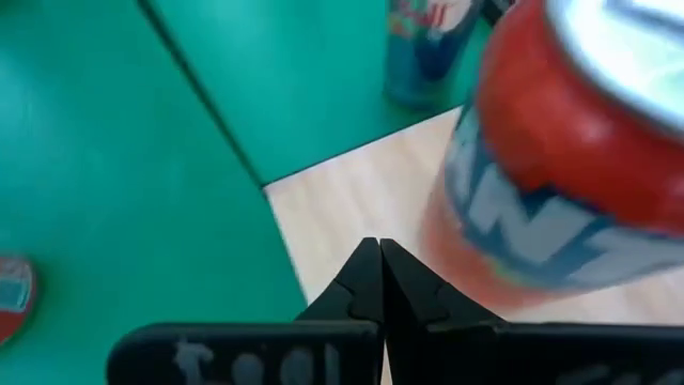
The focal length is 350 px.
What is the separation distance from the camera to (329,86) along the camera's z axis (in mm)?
266

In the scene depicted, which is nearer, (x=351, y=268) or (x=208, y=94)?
(x=351, y=268)

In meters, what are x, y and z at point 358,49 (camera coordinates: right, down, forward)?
(0.010, -0.117, 0.280)

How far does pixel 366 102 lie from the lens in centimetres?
25.8

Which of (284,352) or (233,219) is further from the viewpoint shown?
(233,219)

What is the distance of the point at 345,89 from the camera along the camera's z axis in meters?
0.264

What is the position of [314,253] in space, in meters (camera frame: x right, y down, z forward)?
(-0.015, 0.028, 0.165)

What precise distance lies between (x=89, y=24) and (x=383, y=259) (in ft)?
1.211

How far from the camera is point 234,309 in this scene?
0.660ft

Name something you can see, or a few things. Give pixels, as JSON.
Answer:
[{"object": "red can", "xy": [556, 183]}]

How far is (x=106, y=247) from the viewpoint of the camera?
0.725 feet

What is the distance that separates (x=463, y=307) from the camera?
0.211 feet

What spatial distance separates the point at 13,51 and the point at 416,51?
347 mm

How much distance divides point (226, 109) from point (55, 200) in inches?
5.22

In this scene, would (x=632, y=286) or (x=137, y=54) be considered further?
(x=137, y=54)

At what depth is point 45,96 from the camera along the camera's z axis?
10.90 inches

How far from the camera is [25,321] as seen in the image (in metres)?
0.203

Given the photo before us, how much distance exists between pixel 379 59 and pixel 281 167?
0.119m
